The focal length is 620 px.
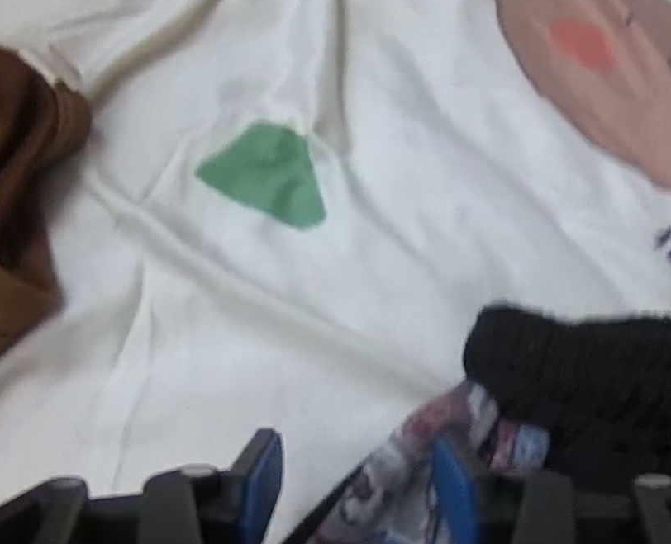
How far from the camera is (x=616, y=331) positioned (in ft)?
0.643

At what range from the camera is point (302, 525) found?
0.177 m

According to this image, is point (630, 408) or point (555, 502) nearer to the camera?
point (555, 502)

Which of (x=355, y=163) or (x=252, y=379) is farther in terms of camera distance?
(x=355, y=163)

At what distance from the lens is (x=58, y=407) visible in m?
0.193

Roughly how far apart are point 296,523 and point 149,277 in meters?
0.101

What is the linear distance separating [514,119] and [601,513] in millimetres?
218

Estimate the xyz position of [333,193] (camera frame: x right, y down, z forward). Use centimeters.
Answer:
(-0.1, -3.1, 23.9)

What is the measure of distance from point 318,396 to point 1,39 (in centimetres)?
22.9

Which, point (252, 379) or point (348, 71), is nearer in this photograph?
point (252, 379)

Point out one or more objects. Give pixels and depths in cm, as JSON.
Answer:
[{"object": "patterned panel", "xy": [387, 536], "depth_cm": 16.6}, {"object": "bed", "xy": [403, 65], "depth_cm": 27.5}]

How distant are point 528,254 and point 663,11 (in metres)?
0.222

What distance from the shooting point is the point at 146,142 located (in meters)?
0.242

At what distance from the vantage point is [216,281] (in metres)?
0.218

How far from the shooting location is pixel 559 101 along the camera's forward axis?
0.272 metres

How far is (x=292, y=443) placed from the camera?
0.644 ft

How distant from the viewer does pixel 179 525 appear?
0.079 metres

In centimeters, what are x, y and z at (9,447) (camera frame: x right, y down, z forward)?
(-11.4, 6.0, 18.5)
